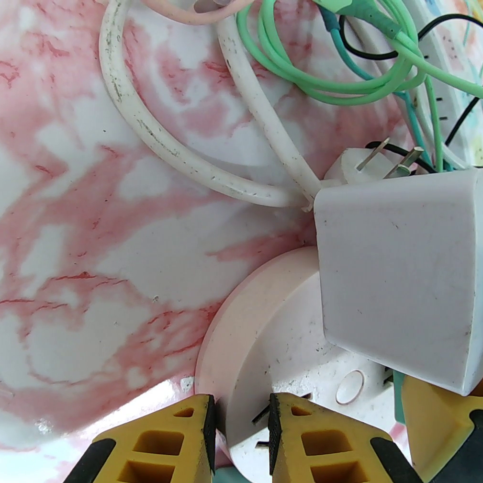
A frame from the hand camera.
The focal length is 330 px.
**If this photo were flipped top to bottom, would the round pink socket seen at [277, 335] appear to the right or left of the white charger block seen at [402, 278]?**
Left.

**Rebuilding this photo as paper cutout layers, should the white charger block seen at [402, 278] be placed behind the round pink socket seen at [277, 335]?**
No.

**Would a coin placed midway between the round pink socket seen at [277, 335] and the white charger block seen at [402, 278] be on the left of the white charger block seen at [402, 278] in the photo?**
Yes.

